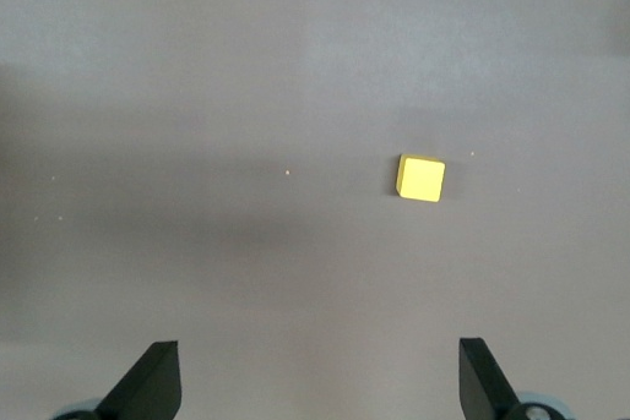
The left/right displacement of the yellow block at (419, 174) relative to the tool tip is 10.0 cm to the right.
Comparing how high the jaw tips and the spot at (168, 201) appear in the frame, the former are lower.
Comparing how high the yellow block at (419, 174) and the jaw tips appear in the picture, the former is higher.
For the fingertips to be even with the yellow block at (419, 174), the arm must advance 43.1 cm.
